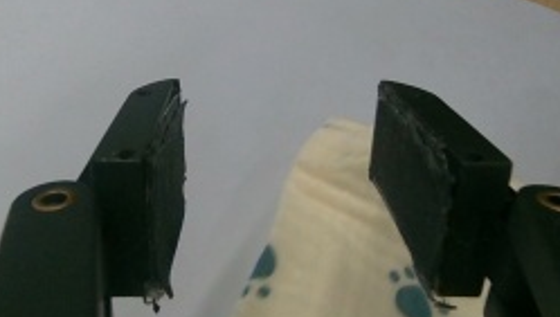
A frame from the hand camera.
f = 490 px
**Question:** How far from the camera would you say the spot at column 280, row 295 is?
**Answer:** roughly 14.9 cm

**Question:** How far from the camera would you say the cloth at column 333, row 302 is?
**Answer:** roughly 14.9 cm

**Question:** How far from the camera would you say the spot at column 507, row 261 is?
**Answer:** roughly 7.9 cm

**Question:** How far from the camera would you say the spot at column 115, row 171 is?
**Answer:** roughly 7.6 cm

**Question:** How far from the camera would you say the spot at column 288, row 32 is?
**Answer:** roughly 21.1 cm

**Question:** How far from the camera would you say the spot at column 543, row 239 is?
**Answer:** roughly 6.8 cm

